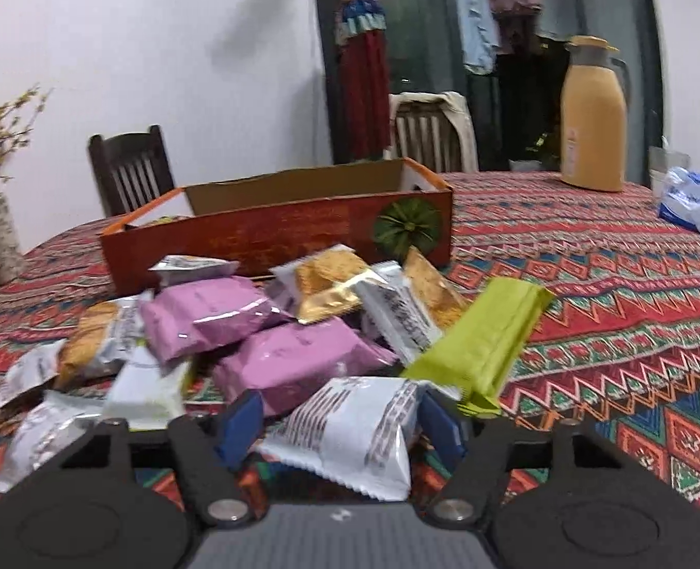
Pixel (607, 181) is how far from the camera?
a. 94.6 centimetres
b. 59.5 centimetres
b
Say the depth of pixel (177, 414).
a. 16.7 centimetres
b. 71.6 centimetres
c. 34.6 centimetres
a
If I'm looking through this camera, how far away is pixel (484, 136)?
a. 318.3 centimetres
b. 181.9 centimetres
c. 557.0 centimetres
a
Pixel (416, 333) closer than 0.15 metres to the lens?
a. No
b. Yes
a
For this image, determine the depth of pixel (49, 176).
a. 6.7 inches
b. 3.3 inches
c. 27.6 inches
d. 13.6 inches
c
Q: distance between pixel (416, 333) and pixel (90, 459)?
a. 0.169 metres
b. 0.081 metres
a
